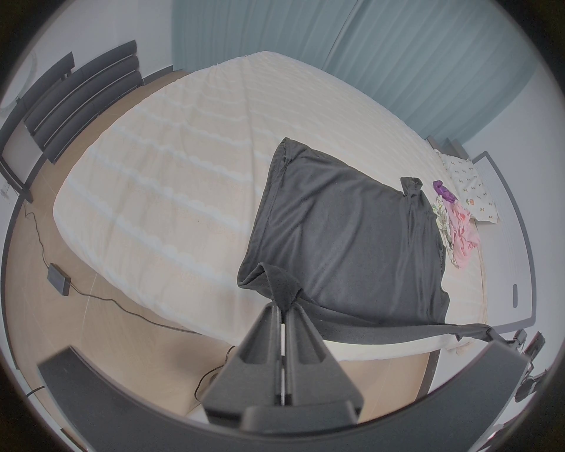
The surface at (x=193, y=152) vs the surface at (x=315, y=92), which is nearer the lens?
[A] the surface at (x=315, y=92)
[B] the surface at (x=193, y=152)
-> B
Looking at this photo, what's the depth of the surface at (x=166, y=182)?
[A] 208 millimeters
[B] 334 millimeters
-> A
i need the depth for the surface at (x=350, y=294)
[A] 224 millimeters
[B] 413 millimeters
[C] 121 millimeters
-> A
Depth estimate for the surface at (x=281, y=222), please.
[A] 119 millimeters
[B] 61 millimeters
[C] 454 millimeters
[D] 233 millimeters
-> D
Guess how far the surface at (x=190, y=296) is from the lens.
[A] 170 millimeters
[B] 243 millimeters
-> A
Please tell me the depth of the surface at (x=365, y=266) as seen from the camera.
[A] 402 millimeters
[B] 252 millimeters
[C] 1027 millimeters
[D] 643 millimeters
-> B
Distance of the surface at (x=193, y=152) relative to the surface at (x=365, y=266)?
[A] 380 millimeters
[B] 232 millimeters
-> A
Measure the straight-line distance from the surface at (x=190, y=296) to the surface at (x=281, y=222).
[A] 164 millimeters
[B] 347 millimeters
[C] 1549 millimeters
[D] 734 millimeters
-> A
